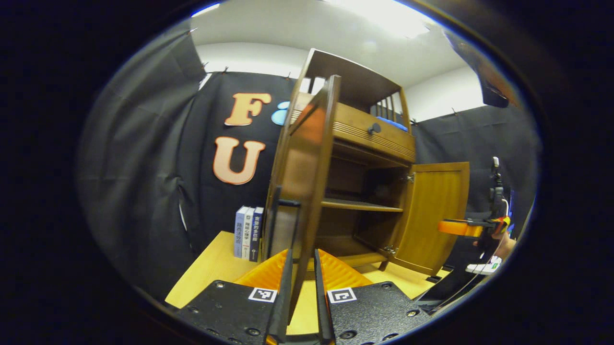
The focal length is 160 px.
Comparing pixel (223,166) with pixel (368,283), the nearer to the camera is pixel (368,283).
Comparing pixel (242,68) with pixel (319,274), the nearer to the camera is pixel (319,274).
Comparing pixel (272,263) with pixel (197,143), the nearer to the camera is pixel (272,263).
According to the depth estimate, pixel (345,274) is 88 mm from the camera.
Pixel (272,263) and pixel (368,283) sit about 76 mm from each other.
